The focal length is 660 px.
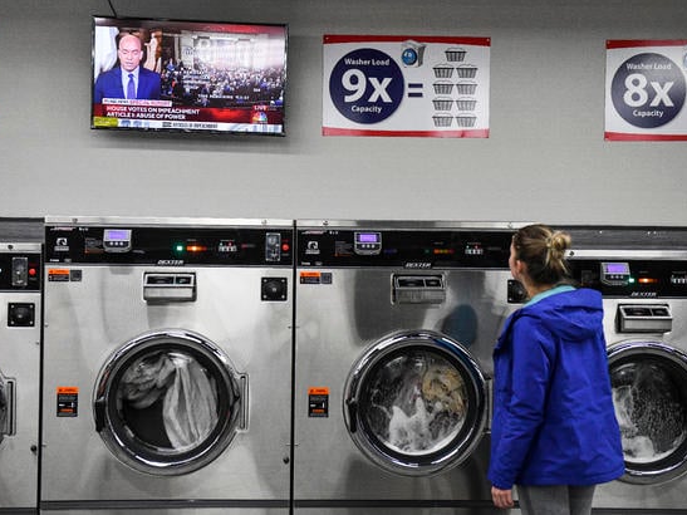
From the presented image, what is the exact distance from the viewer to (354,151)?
12.0ft

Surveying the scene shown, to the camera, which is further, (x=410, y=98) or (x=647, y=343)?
(x=410, y=98)

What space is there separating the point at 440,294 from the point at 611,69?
71.9 inches

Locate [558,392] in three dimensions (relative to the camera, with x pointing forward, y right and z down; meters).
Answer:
(2.00, 0.65, 0.41)

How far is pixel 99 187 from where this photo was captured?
3563 mm

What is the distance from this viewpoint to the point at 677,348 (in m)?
2.90

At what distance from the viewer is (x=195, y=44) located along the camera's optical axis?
135 inches

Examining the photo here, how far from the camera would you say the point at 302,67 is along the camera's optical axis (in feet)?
11.9

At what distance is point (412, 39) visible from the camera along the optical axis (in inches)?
142

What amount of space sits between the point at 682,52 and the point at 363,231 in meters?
2.23

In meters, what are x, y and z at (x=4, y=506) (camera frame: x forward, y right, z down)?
(2.76, -1.42, 1.04)

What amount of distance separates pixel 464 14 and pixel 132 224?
84.4 inches

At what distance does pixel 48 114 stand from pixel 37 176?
336 mm

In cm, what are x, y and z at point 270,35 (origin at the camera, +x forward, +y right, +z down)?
(344, -38, -115)

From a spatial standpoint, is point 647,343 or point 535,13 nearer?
point 647,343

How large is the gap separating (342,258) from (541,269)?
0.97m

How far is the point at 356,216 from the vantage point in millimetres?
3657

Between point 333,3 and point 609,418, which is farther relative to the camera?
point 333,3

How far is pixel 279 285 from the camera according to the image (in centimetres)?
280

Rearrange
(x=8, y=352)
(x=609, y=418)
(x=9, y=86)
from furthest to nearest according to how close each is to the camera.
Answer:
(x=9, y=86) → (x=8, y=352) → (x=609, y=418)

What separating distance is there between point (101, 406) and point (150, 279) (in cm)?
55

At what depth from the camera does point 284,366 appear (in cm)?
280

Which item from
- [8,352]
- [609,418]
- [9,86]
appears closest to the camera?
[609,418]
